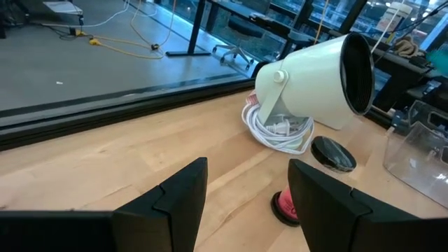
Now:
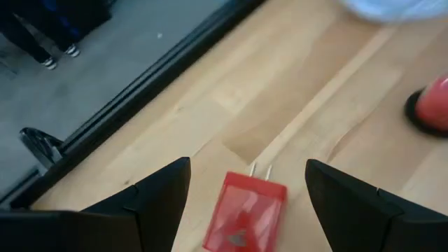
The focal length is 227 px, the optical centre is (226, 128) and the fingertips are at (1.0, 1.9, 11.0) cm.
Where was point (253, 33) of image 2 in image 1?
[183, 119]
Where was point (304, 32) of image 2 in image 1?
[218, 132]
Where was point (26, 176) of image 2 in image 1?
out of view
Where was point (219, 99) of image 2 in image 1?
[144, 155]
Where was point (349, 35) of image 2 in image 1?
[246, 145]
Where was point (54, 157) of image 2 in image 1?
out of view
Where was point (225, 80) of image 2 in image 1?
[153, 143]
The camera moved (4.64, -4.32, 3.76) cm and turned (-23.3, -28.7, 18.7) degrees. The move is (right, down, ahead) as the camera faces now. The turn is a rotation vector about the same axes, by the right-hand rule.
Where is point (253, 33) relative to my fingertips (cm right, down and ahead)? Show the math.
Same point in image 1: (183, 119)
Lens distortion: small
Without the rotation = (183, 119) rotated by (23.3, 28.7, -18.7) degrees = (283, 14)
Disparity in x = 283 - 253 = 30 px
Pixels from centre = 283 - 226 = 57 px
Depth = (focal length * move right - pixels from centre * move ahead) / disparity = (227 * 4.64 - 57 * 3.76) / 30 = (1053.28 - 214.32) / 30 = 838.96 / 30 = 28.0 cm
Right of the camera = (x - centre x) * depth / focal length = (253 - 226) * 28.0 / 227 = 3.3 cm
Down from the camera = (y - centre y) * depth / focal length = (33 - 128) * 28.0 / 227 = -11.7 cm
From the fingertips = (right, down, depth) - fingertips = (3.3, -11.7, 28.0) - (1.0, 1.9, 11.0) = (2.3, -13.6, 17.0) cm
Between the fingers? no
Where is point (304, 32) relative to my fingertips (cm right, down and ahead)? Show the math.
Same point in image 1: (218, 132)
Lens distortion: small
Without the rotation = (218, 132) rotated by (23.3, 28.7, -18.7) degrees = (329, 10)
Disparity in x = 329 - 304 = 25 px
Pixels from centre = 329 - 226 = 103 px
Depth = (focal length * move right - pixels from centre * move ahead) / disparity = (227 * 4.64 - 103 * 3.76) / 25 = (1053.28 - 387.28) / 25 = 666 / 25 = 26.6 cm
Right of the camera = (x - centre x) * depth / focal length = (304 - 226) * 26.6 / 227 = 9.1 cm
Down from the camera = (y - centre y) * depth / focal length = (32 - 128) * 26.6 / 227 = -11.2 cm
From the fingertips = (right, down, depth) - fingertips = (9.1, -11.2, 26.6) - (1.0, 1.9, 11.0) = (8.1, -13.1, 15.6) cm
Between the fingers? no
